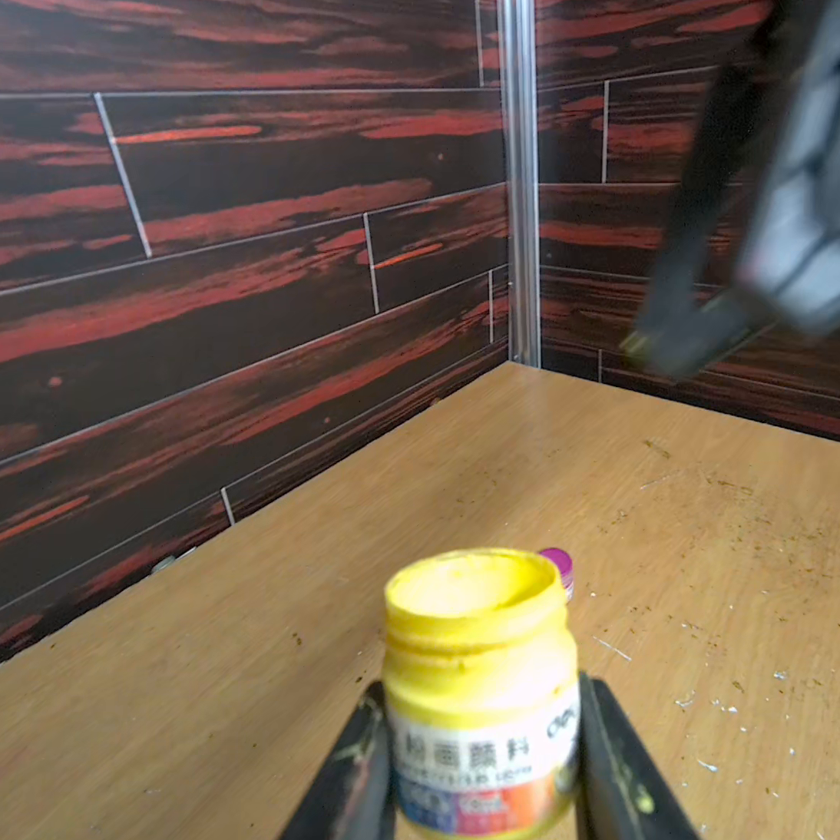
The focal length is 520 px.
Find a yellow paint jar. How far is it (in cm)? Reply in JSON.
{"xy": [482, 649], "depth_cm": 7.3}
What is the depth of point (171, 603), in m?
0.449
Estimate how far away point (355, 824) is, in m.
0.067
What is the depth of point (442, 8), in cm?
58.7
